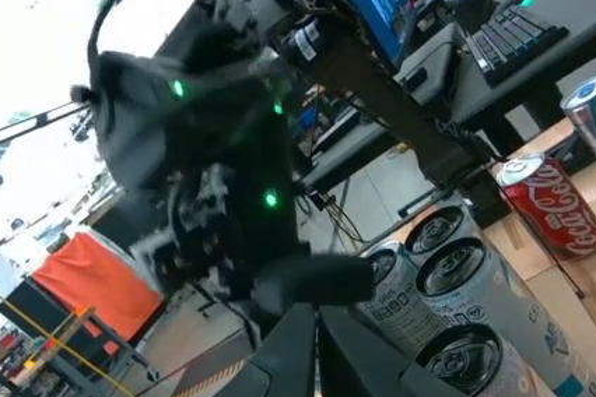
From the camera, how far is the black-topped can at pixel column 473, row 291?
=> The camera is 283 mm from the black-topped can at pixel column 473, row 291.
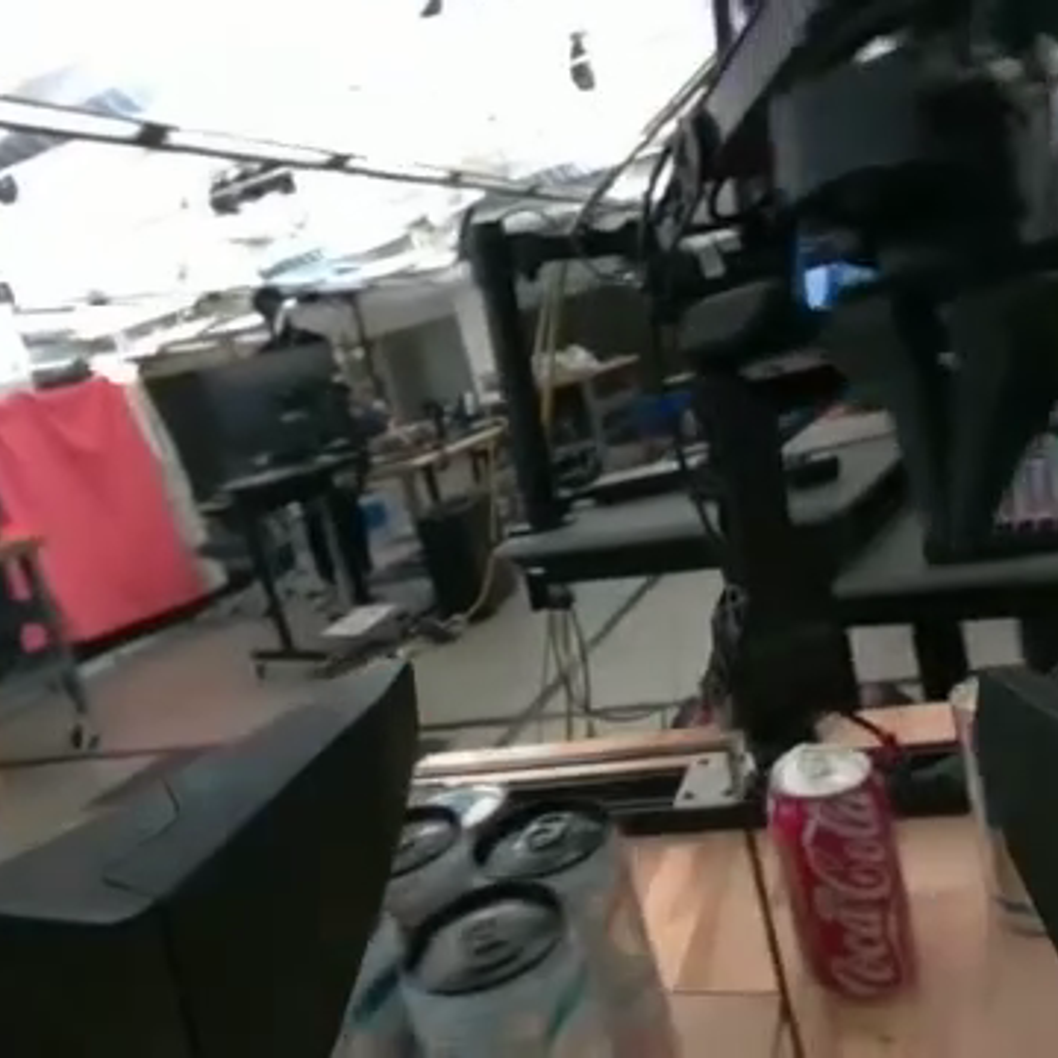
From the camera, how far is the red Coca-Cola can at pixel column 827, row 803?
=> The camera is 481 mm from the red Coca-Cola can at pixel column 827, row 803.
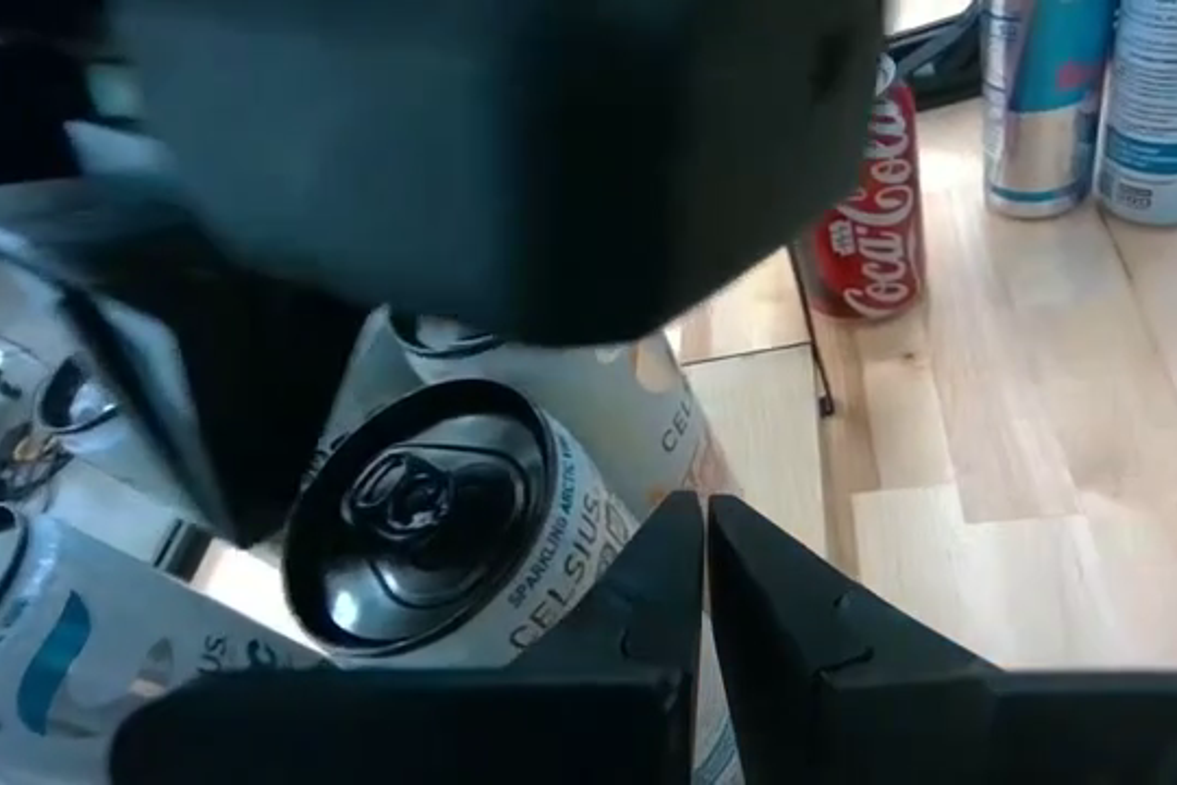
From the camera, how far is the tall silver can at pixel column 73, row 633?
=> The camera is 161 mm from the tall silver can at pixel column 73, row 633.
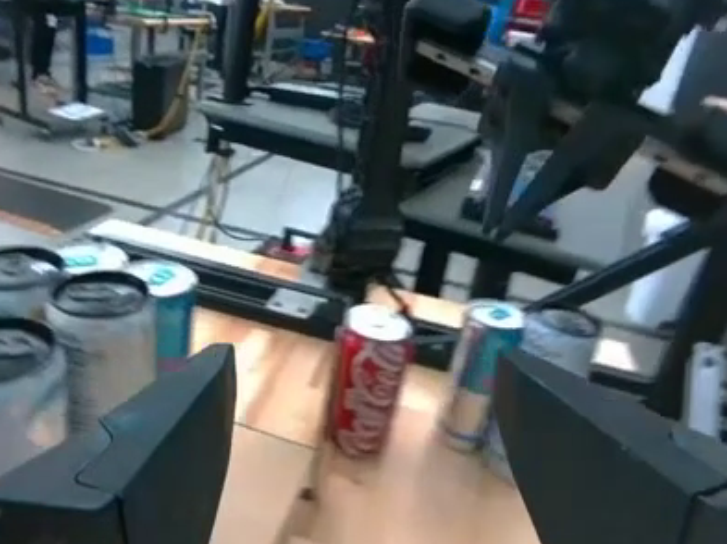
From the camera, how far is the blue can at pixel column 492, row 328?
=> The camera is 506 mm from the blue can at pixel column 492, row 328.
